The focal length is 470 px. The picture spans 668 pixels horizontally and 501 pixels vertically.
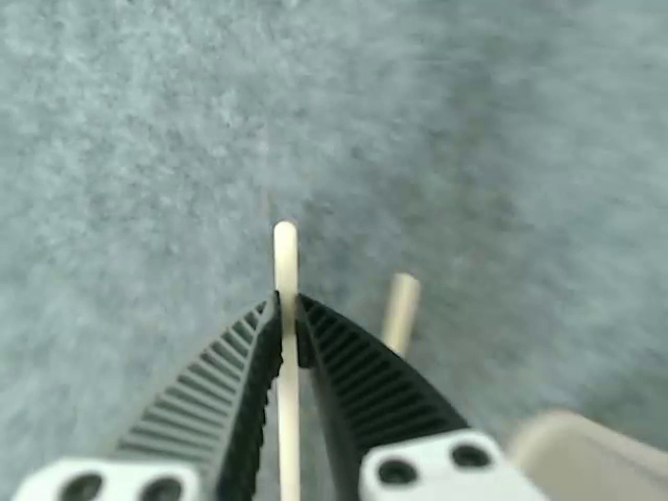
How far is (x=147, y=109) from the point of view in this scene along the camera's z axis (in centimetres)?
12.2

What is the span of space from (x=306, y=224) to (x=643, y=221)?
11.0 centimetres

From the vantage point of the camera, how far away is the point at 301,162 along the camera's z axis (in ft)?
0.431

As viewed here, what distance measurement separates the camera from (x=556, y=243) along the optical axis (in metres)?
0.150

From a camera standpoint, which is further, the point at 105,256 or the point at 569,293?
the point at 569,293

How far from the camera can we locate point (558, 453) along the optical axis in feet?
0.499

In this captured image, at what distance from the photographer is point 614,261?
15.5 centimetres

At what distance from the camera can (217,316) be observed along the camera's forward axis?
0.135m

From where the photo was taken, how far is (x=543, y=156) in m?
0.143

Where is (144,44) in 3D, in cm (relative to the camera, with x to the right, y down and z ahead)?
(-4.7, -5.2, 11.9)

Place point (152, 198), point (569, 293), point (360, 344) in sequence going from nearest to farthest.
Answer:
point (360, 344) → point (152, 198) → point (569, 293)

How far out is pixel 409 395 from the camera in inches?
3.56

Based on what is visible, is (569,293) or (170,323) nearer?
(170,323)

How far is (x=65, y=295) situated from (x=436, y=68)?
12.0 cm

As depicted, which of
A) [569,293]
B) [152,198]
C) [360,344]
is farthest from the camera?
[569,293]

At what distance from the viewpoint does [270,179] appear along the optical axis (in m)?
0.131

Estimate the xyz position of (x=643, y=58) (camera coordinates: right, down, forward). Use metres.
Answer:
(0.094, -0.058, 0.143)

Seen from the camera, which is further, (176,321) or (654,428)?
(654,428)

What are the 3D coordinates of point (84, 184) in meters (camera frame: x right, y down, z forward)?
(-0.065, -0.017, 0.123)

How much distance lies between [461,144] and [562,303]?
6.3 cm

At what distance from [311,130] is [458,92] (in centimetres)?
4.4

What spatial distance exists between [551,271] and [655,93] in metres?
0.063

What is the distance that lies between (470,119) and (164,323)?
0.105 metres
